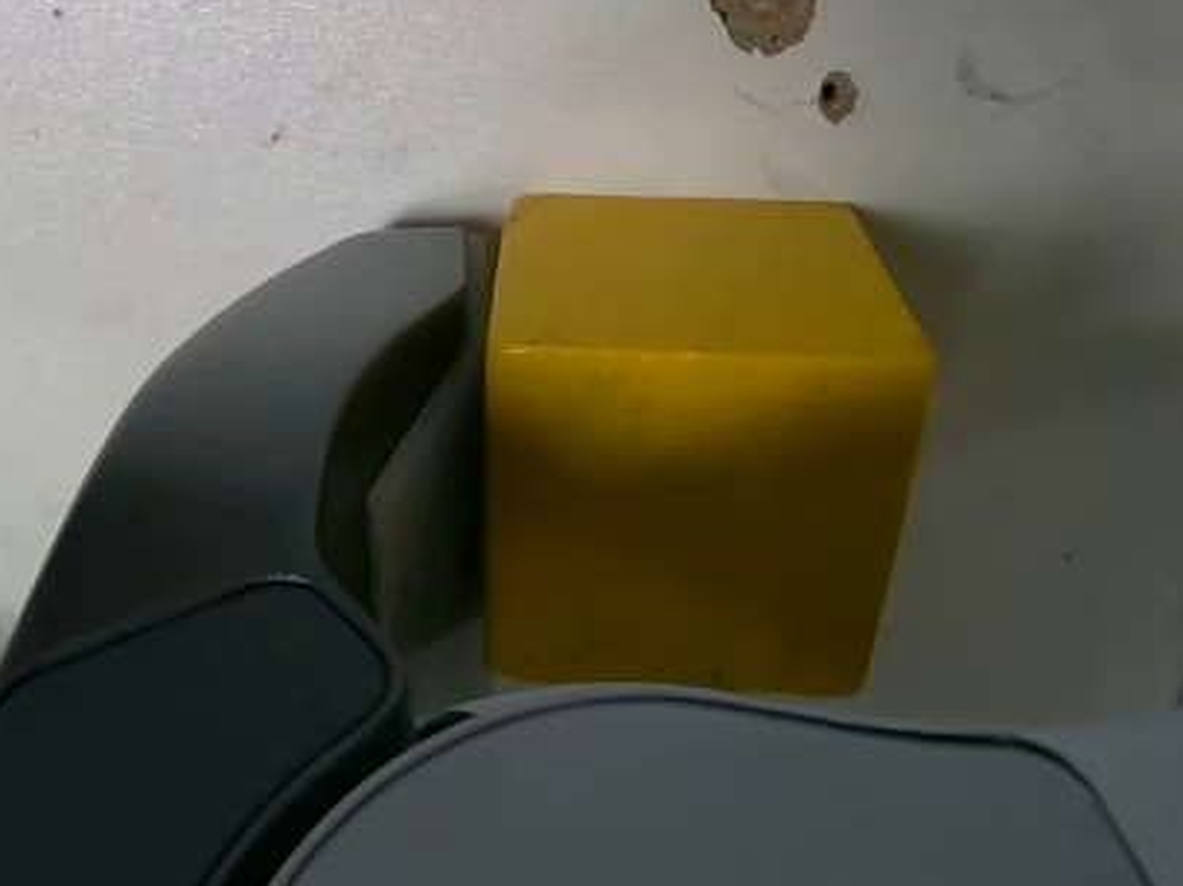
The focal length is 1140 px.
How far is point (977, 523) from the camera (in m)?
0.148
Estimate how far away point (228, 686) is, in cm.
7.4
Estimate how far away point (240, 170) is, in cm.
13.6
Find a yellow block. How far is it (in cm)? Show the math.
Location: (709, 368)
Edge pixels: (487, 436), (912, 453)
Size in the image = sqrt((912 - 487)**2 + (453 - 436)**2) = 425 px
Real size ~ 3.9 cm
Depth = focal length * real size / size in the image = 1140 * 3.9 / 425 = 10.5 cm
